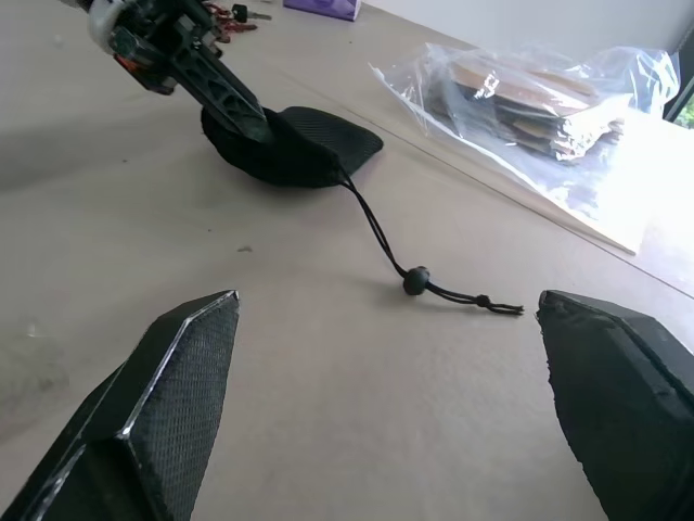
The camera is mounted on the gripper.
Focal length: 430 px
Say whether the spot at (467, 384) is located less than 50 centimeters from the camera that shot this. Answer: yes
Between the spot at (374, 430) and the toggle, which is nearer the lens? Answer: spot at (374, 430)
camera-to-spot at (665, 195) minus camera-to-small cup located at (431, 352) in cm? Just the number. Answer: not in frame
